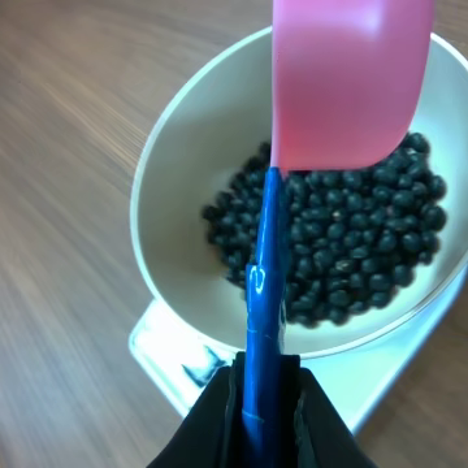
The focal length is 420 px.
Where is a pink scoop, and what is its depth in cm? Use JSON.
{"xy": [350, 43], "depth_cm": 10.1}
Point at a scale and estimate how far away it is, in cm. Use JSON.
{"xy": [180, 359], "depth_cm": 27.3}
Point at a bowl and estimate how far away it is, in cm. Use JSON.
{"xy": [211, 129], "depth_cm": 24.6}
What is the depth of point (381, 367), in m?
0.218
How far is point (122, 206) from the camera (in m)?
0.366
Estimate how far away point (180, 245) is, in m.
0.232
